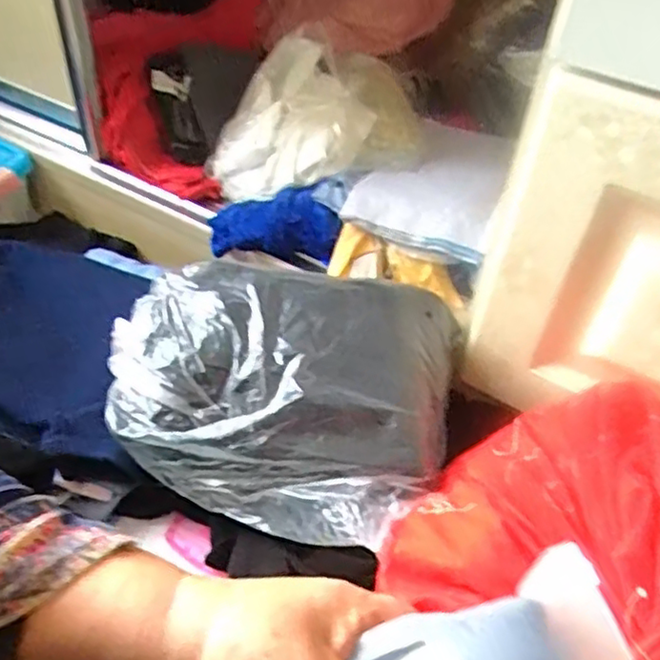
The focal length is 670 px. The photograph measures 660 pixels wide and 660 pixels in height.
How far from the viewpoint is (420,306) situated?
57.8cm

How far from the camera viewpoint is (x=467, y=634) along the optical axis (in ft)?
0.938

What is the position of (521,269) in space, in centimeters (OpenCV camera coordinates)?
(15.1, -4.8, 52.6)

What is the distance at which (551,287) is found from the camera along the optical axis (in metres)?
0.521

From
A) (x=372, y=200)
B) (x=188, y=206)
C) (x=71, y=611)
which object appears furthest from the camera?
(x=188, y=206)

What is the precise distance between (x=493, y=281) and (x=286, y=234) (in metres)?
0.231

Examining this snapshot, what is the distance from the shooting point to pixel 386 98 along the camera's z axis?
0.745 metres

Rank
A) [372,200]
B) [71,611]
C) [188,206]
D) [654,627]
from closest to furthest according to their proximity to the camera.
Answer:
[71,611] < [654,627] < [372,200] < [188,206]

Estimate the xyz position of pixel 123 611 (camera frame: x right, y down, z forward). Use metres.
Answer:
(-0.089, 0.121, 0.287)

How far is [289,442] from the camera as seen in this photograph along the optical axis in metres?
0.488

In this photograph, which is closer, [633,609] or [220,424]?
[633,609]

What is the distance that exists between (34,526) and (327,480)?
0.233 m

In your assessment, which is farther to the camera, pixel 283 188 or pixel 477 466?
pixel 283 188

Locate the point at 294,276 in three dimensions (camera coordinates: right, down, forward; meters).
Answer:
(-0.031, -0.046, 0.569)

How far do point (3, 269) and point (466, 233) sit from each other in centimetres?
47.0

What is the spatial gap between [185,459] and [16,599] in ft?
0.766

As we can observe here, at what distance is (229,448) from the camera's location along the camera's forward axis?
0.497m

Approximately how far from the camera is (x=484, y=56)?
74.8 centimetres

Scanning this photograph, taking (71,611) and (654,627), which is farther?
(654,627)

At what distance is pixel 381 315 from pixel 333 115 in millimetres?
262

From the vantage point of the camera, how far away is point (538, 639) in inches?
10.92

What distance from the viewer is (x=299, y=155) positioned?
0.683m

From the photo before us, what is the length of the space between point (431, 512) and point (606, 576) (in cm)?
11.7
